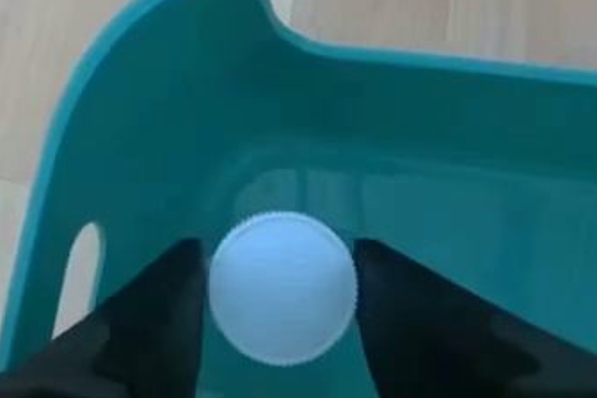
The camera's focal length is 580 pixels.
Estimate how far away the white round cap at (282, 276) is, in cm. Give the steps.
Physical size ~ 2.6 cm
Endpoints: (282, 212), (282, 365)
Apparent size = 365 - 212 = 153 px
Distance = focal length * physical size / apparent size = 580 * 2.6 / 153 = 9.9 cm
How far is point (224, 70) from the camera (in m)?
0.12
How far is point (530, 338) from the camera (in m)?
0.07
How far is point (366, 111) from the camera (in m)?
0.14
